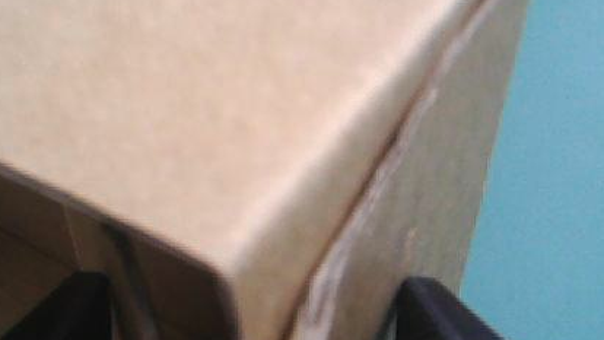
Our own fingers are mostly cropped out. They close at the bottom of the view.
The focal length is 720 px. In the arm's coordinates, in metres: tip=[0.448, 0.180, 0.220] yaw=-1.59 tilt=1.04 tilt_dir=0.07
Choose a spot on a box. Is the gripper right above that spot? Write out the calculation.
Box: at (199, 80)
Spot straight below the gripper: (253, 324)
Gap right in the image ≈ -0.001 m
Gap up in the image ≈ 0.008 m
Image right, in the arm's axes = (cos(yaw), sin(yaw)) = (cos(-1.59), sin(-1.59)) = (-0.019, -1.000)
Image up, in the arm's axes = (-sin(yaw), cos(yaw)) = (1.000, -0.019)
Move = gap right × image right + gap up × image up = -0.001 × (-0.019, -1.000) + 0.008 × (1.000, -0.019) = (0.008, 0.001) m
New position = tip + move = (0.448, 0.180) + (0.008, 0.001) = (0.456, 0.181) m
Length of the move = √(0.008² + 0.001²) = 0.008 m
Lined up (within 0.02 m)? 0.008 < 0.02, so yes
